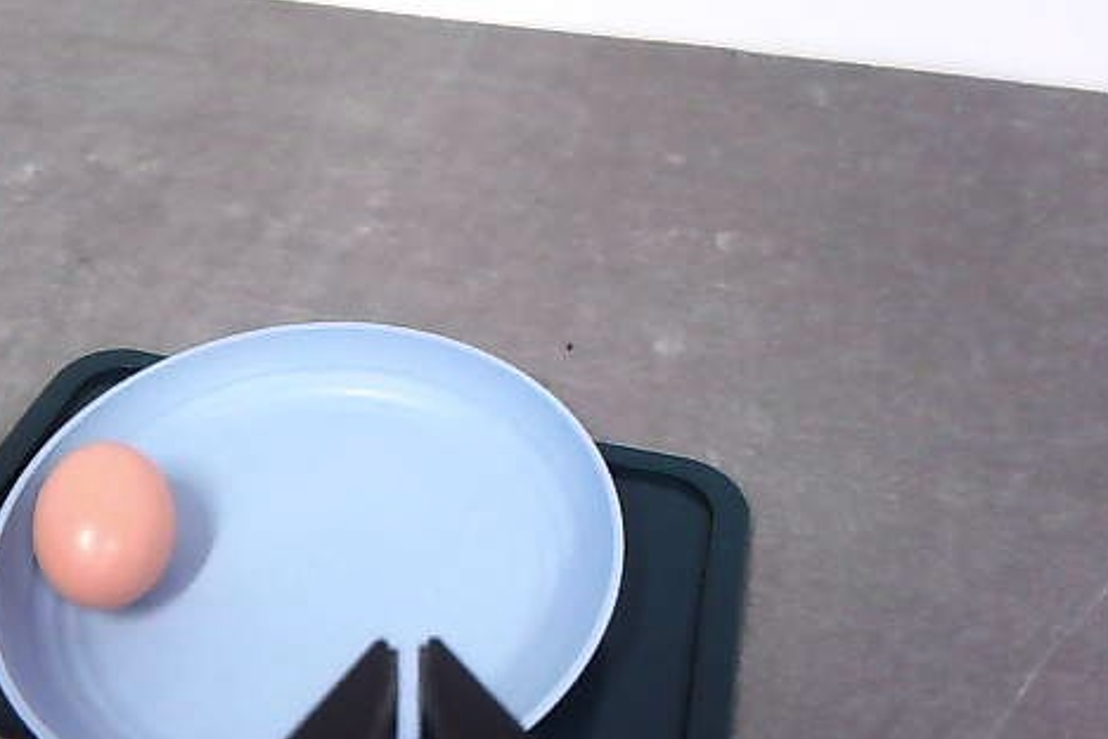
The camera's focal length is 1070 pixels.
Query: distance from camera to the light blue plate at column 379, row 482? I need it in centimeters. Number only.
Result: 37.7
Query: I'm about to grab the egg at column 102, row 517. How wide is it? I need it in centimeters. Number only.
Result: 4.1
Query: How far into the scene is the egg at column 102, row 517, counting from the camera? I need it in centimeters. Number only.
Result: 32.3
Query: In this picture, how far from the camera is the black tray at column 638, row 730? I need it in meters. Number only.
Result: 0.314
